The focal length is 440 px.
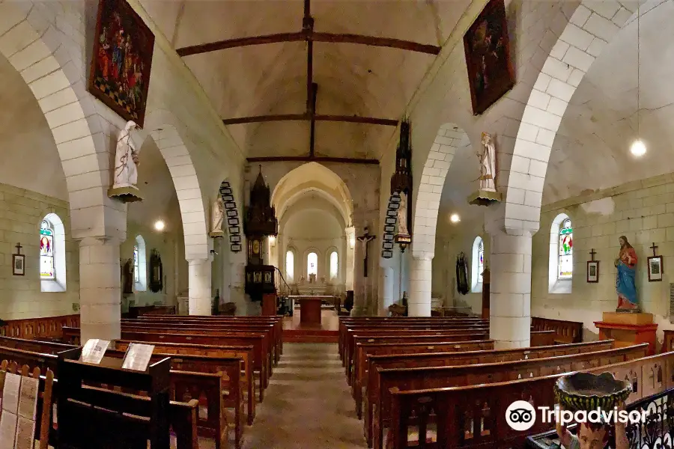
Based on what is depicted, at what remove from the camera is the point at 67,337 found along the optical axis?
24.9ft

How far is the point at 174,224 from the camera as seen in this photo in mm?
17031

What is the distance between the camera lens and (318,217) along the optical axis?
2841cm

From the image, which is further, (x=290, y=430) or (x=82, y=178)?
(x=82, y=178)

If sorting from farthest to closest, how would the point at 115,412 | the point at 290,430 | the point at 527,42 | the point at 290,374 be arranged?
the point at 290,374 > the point at 527,42 > the point at 290,430 > the point at 115,412

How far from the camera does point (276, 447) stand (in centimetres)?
454

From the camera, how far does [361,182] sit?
17.3m

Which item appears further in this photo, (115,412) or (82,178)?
(82,178)

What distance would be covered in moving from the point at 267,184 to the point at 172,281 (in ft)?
17.4

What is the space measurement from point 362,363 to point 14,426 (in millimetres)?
3644

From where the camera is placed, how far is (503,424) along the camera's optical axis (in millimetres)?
3578

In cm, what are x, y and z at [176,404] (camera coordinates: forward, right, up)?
(277, -101, -113)

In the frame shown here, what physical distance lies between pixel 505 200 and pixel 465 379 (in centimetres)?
299

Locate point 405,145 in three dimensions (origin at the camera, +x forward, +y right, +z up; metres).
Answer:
(12.36, 1.92, 2.21)

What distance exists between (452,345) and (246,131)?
12427mm

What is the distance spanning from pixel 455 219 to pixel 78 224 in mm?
13480

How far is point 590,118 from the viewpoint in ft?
30.0

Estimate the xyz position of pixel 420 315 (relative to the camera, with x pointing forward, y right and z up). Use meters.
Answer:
(11.41, 2.16, -2.35)

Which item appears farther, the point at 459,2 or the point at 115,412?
the point at 459,2

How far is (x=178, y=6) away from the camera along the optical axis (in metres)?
8.73

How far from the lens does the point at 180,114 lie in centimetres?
961

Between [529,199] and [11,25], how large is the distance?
23.2ft

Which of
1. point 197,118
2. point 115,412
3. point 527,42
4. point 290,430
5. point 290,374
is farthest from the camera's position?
point 197,118
